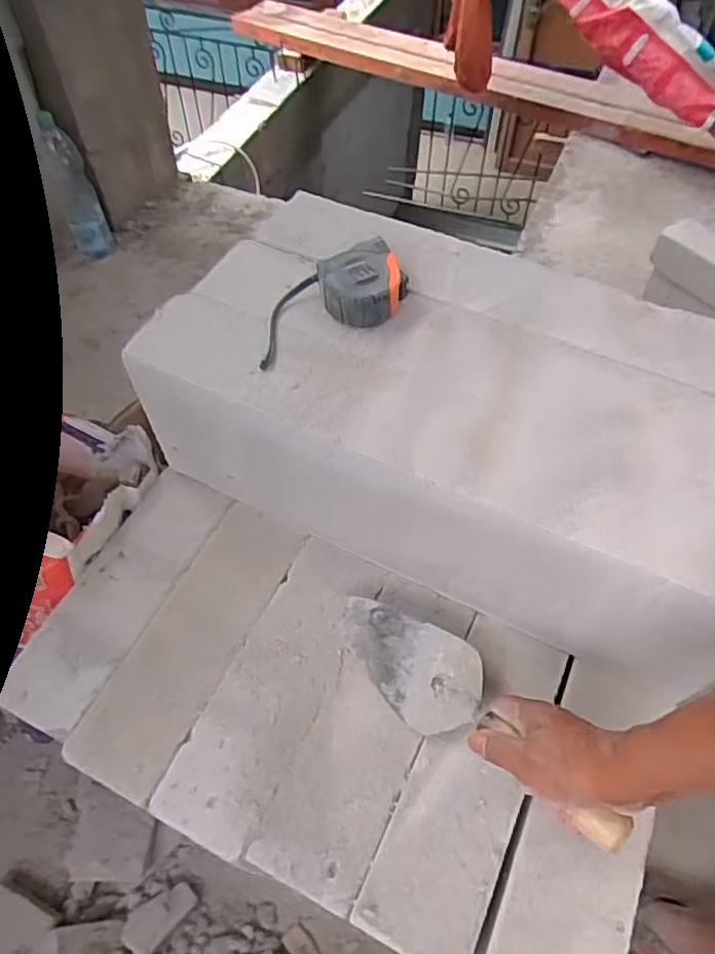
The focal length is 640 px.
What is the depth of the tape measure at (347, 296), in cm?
60.8
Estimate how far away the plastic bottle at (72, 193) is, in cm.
148.1
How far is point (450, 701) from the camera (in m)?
0.552
